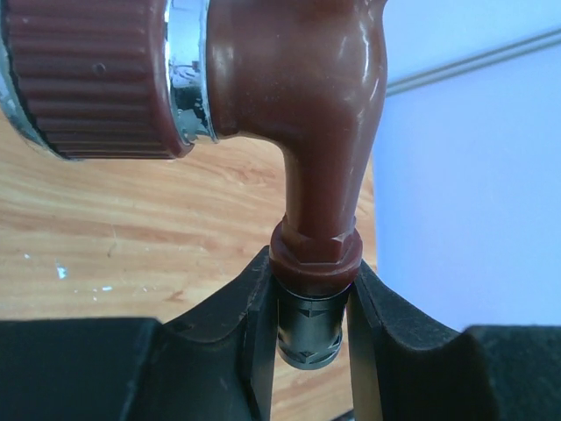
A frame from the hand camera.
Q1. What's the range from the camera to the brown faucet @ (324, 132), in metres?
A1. 0.071 metres

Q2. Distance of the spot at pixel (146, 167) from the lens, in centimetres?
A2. 41.2 centimetres

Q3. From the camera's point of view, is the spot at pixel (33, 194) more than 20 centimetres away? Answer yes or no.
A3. yes

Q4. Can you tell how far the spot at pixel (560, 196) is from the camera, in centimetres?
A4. 67.3 centimetres

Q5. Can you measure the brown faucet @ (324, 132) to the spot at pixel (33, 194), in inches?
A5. 13.1 inches

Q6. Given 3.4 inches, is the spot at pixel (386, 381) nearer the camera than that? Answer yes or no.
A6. yes

